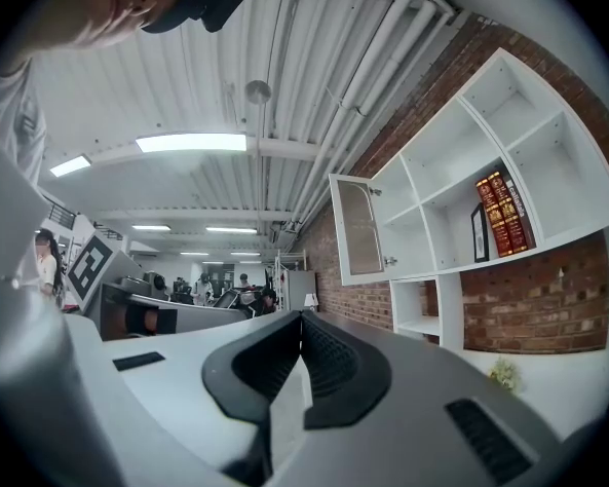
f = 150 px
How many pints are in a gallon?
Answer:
There are 8 pints in a gallon.
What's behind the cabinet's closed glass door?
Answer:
The cabinet's glass door is actually swung open, not closed.
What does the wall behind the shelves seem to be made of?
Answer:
It seems to be made of brick.
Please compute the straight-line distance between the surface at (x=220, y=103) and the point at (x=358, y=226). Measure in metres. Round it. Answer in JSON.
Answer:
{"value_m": 1.7}
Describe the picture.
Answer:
A wide-angle view past a gripper's black jaws shows an office-like room with people in the background, ceiling lights, and a white shelf unit holding a few books on the right.
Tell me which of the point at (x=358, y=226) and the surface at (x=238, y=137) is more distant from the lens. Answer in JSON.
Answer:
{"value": "surface at (x=238, y=137)"}
